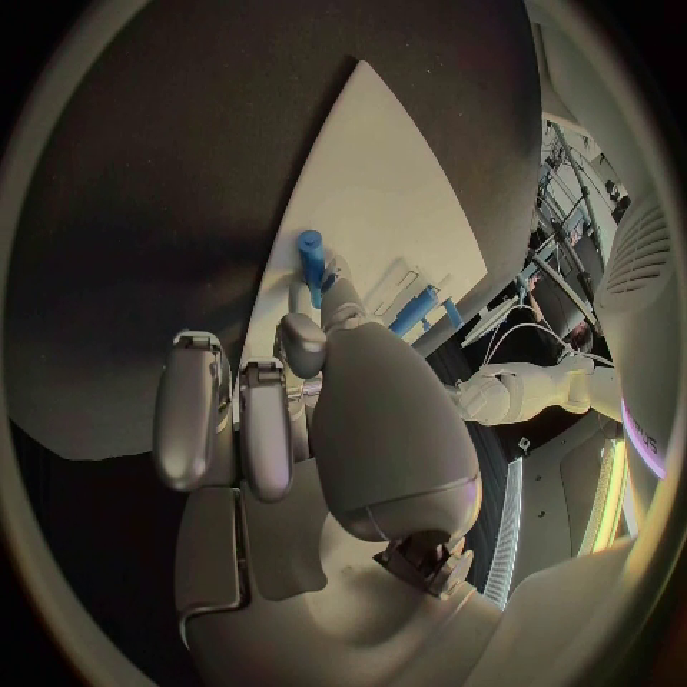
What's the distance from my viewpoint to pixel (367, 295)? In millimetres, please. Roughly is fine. 185 mm
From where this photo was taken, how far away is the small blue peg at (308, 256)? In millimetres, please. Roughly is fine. 104 mm
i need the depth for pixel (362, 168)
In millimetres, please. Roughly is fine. 87 mm
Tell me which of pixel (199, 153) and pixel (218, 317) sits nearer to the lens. Pixel (199, 153)
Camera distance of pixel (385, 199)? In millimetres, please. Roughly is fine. 109 mm
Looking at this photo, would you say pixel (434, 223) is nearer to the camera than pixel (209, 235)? No
